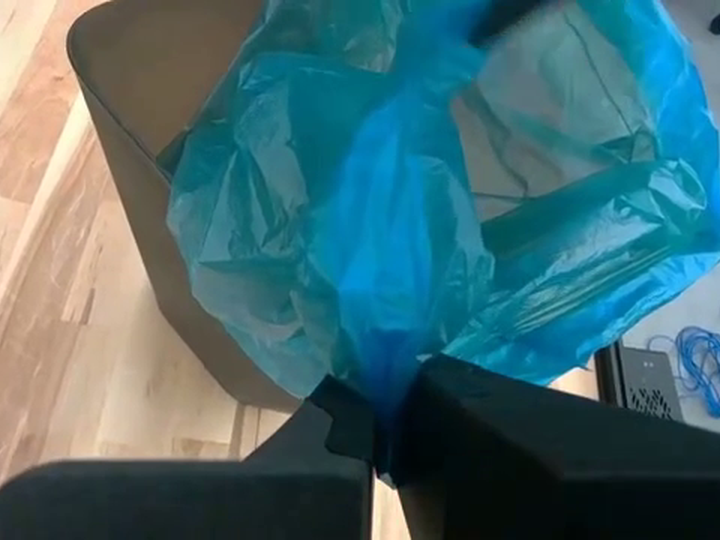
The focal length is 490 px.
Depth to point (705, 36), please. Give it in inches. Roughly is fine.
110 in from the camera.
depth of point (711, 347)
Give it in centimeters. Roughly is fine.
Around 185 cm.
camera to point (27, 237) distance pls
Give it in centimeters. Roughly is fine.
Approximately 34 cm.
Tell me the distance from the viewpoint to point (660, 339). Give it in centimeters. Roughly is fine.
Maybe 176 cm.
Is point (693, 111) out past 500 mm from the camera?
no
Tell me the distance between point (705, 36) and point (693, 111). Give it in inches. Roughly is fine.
approx 133 in
